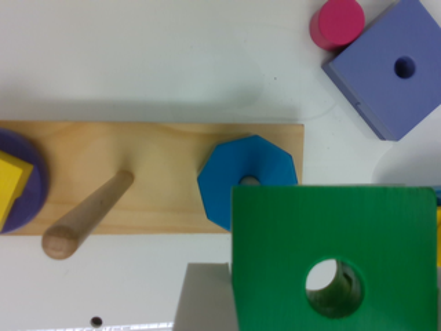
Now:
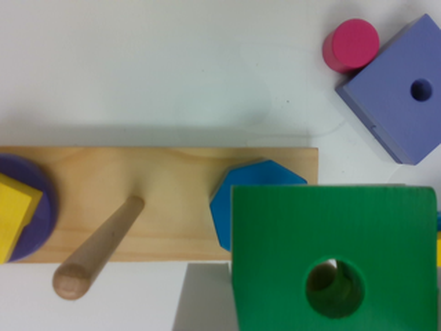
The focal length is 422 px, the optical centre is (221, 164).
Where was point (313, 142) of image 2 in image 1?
[299, 119]
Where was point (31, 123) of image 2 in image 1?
[21, 98]
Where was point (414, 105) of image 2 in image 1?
[397, 82]
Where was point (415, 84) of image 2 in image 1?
[399, 62]
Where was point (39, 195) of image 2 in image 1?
[30, 168]
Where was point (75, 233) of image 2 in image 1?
[66, 206]
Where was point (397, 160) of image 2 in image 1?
[380, 137]
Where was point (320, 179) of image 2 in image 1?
[305, 155]
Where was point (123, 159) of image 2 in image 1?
[112, 134]
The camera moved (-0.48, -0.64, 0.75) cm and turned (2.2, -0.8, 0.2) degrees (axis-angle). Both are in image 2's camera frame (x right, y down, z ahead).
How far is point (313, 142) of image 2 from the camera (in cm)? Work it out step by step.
Match in image 1: (299, 119)
Lens distortion: small
Without the rotation = (299, 119) rotated by (-2.2, 0.8, -0.2) degrees = (305, 135)
Disparity in x = 305 - 313 = -8 px, too small to triangulate
Estimated depth ≈ 33.1 cm
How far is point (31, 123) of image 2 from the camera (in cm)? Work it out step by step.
Match in image 1: (21, 98)
Lens distortion: small
Without the rotation = (21, 98) rotated by (-2.2, 0.8, -0.2) degrees = (29, 116)
Disparity in y = 116 - 123 = -7 px, too small to triangulate
Estimated depth ≈ 32.0 cm
